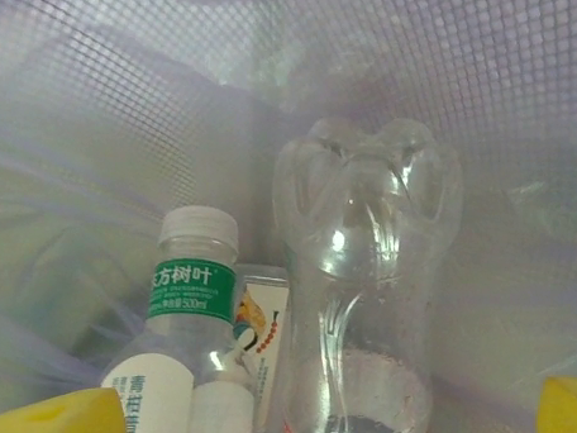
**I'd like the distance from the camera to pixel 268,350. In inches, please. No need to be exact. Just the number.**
10

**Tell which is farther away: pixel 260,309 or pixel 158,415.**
pixel 260,309

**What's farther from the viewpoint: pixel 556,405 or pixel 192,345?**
pixel 192,345

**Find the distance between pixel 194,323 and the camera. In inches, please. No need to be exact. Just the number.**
8

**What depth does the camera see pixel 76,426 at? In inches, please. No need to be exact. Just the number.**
3

